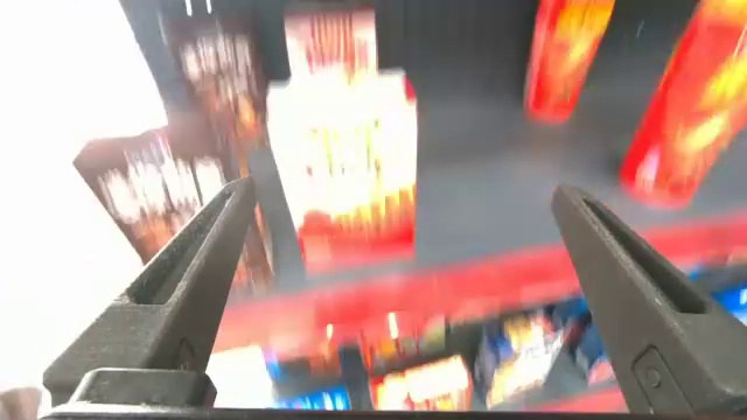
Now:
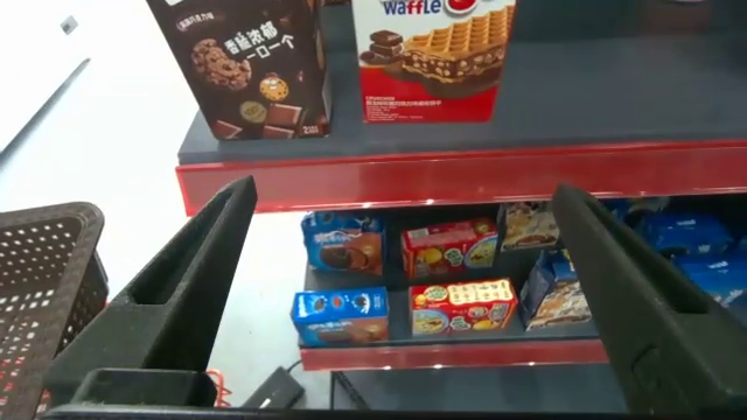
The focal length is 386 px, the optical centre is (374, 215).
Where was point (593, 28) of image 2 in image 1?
[489, 144]
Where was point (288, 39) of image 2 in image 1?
hidden
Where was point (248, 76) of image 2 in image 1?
hidden
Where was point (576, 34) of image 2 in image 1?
[476, 151]
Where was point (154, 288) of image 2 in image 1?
on the gripper
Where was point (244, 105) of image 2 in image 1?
hidden
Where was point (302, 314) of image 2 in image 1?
out of view
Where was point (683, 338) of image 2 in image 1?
on the gripper
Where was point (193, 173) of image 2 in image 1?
hidden
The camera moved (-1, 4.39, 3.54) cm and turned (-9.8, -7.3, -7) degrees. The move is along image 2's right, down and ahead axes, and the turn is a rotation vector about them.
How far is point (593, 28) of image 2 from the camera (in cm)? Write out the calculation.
Match in image 1: (489, 144)
Lens distortion: small
Corrected for the turn = (489, 144) rotated by (9.8, 7.3, 7) degrees = (565, 87)
Disparity in y = 87 − 28 = 59 px
Pixels from centre = 87 − 215 = -128 px
Depth = (focal length × move down − pixels from centre × move ahead) ÷ disparity = (386 × 4.39 − (-128) × 3.54) ÷ 59 = (1694.54 − (-453.12)) ÷ 59 = 2147.66 ÷ 59 = 36.4 cm
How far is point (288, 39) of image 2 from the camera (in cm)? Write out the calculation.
Match in image 1: hidden, so can't triangulate
Depth by eye ≈ 20.9 cm
